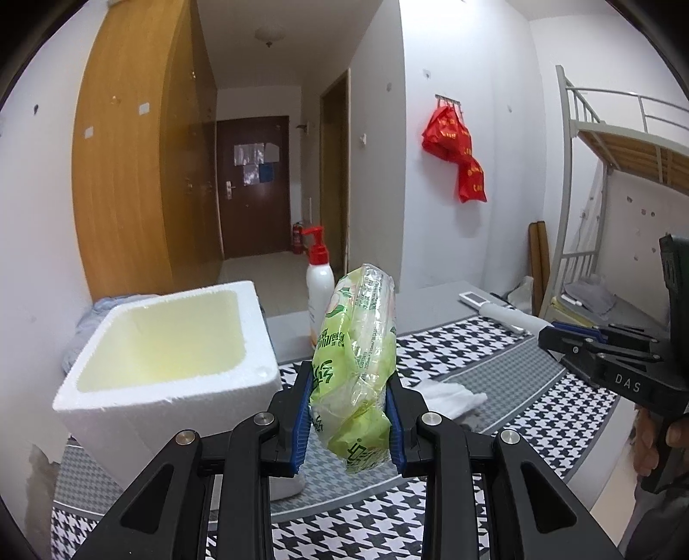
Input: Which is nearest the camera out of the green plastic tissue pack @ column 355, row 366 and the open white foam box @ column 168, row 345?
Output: the green plastic tissue pack
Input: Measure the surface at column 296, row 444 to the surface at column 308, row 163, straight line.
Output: about 344.7 cm
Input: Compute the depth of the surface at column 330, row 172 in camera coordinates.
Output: about 256.8 cm
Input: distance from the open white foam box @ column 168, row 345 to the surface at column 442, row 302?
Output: about 55.4 cm
